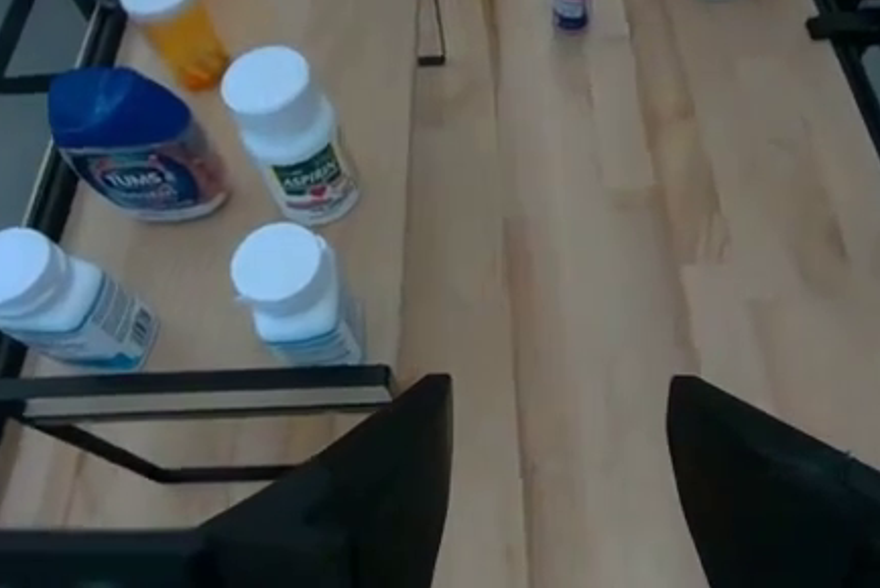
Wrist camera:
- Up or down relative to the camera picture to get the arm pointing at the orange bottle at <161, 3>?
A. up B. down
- A. up
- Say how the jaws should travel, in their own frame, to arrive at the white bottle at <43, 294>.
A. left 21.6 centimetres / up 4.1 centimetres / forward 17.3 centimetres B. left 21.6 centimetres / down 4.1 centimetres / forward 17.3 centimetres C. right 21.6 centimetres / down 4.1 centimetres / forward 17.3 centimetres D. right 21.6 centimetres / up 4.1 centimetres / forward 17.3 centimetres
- B. left 21.6 centimetres / down 4.1 centimetres / forward 17.3 centimetres
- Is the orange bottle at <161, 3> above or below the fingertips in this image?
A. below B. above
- B. above
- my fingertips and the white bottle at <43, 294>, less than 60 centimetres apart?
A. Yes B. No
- A. Yes
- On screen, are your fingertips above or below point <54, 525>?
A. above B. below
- A. above
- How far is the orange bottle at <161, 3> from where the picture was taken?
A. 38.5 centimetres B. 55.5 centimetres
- A. 38.5 centimetres
